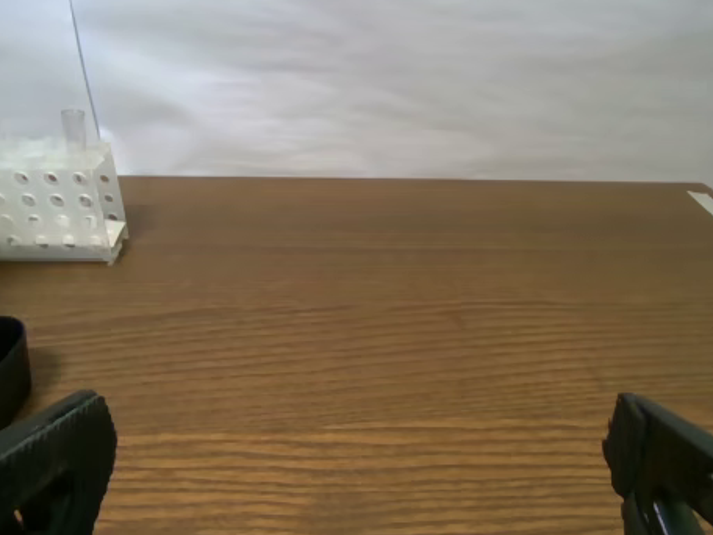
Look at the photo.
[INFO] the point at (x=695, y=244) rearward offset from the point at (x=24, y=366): 238 mm
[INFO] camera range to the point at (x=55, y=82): 544 mm
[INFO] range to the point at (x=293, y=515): 262 mm
